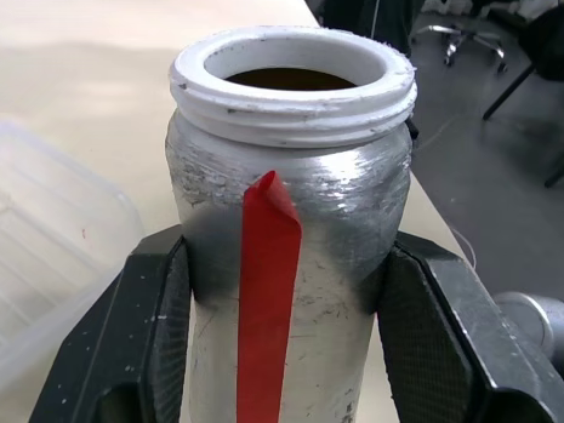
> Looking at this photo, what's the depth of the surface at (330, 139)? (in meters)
0.069 meters
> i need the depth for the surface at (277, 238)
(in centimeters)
7.4 centimeters
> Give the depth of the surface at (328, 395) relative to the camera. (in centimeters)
9.6 centimeters
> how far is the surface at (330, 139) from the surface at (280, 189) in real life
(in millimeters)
10 millimeters
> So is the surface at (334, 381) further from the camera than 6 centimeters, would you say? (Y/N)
Y
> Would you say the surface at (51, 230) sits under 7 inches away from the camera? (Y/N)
N
